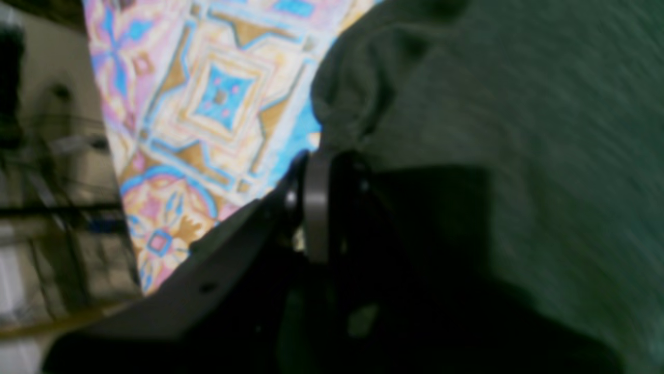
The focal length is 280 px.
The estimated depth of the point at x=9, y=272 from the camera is one hundred twenty-six centimetres.
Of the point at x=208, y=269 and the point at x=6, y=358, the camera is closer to the point at x=208, y=269.
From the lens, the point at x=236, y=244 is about seven centimetres away.
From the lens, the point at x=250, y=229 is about eight centimetres away.
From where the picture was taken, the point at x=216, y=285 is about six centimetres away.
